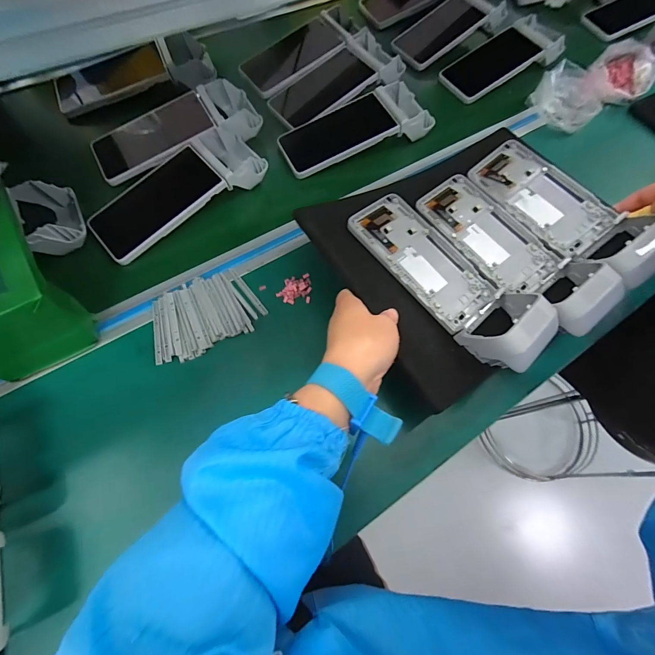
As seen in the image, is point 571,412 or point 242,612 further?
point 571,412

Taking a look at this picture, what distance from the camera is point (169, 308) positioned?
0.38m

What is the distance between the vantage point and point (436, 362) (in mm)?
333

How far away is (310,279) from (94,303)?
10.88 inches

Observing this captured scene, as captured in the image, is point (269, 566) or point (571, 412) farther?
point (571, 412)

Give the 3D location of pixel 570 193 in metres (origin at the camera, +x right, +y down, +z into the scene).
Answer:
(0.295, -0.163, 0.420)

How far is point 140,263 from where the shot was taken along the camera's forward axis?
437 millimetres

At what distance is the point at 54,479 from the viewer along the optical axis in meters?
0.33

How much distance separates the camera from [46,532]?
1.006 feet

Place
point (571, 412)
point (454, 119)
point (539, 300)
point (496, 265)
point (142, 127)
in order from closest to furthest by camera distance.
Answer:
1. point (539, 300)
2. point (496, 265)
3. point (454, 119)
4. point (142, 127)
5. point (571, 412)

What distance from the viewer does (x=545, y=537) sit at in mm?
1022

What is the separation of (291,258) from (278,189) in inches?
5.92

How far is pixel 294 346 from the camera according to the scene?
0.40 m

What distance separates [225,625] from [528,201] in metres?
0.49

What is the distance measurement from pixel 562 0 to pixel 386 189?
812mm

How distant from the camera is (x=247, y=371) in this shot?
0.39 metres

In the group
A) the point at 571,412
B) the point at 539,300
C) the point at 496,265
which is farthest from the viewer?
the point at 571,412

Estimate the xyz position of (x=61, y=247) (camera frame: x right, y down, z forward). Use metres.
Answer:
(-0.304, -0.092, 0.397)

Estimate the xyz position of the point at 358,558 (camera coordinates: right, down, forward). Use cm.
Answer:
(4.1, 30.6, 45.9)

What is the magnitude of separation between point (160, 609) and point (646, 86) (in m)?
0.94

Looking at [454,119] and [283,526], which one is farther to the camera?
[454,119]

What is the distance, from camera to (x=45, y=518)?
12.28 inches

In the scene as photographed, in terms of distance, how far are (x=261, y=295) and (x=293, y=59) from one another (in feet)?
2.02
